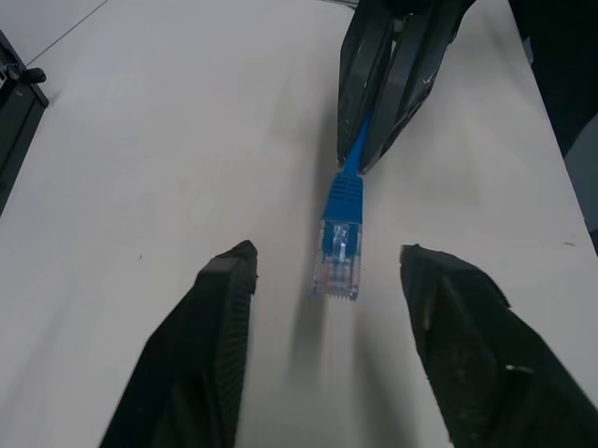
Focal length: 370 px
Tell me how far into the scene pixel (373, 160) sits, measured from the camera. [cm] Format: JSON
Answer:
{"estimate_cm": 12.0}
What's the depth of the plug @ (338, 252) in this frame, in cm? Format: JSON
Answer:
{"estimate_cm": 10.0}
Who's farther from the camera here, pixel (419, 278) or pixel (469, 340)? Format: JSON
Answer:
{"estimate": "pixel (419, 278)"}
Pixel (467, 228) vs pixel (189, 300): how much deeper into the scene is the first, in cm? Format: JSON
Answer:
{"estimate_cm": 9.8}
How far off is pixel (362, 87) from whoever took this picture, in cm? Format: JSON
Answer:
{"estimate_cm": 11.8}
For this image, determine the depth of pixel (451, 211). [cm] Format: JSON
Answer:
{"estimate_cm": 17.6}
